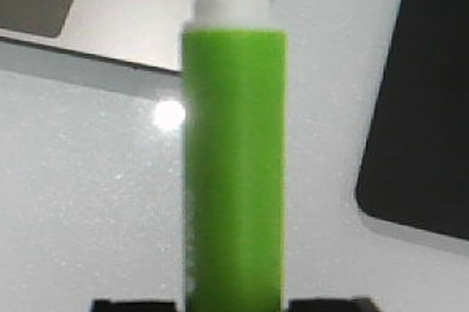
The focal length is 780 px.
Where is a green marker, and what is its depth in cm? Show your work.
Location: (233, 45)
Opposite edges: (187, 270), (281, 270)
Size in the image = 281 - 187 = 94 px
Physical size ~ 1.3 cm
Distance from the camera = focal length * physical size / size in the image = 780 * 1.3 / 94 = 10.8 cm
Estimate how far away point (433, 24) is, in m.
0.355
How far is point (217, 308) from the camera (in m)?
0.107
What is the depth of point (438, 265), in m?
0.312
